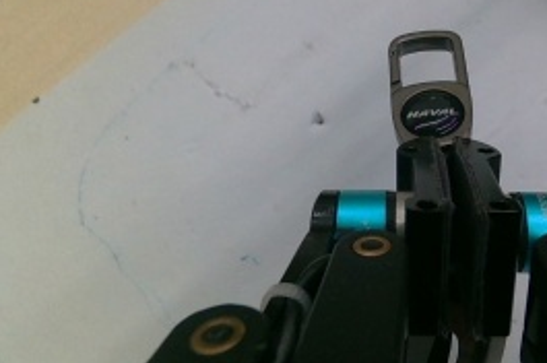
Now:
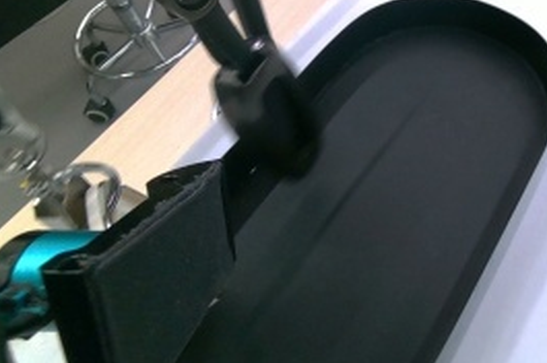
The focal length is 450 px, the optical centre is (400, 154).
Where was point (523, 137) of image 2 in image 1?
out of view
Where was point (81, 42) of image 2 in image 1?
out of view
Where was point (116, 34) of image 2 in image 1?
out of view
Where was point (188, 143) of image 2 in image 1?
out of view
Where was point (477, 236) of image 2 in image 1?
out of view
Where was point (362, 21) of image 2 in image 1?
out of view
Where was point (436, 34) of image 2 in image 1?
out of view
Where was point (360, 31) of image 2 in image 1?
out of view
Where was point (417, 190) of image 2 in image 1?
out of view
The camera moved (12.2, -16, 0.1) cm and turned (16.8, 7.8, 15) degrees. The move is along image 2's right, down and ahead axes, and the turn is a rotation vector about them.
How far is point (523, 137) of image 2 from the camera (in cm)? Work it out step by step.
Same point in image 1: out of view, so can't triangulate
Estimated depth ≈ 28.9 cm
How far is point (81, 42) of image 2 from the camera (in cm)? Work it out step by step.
Same point in image 1: out of view, so can't triangulate
Estimated depth ≈ 107.7 cm
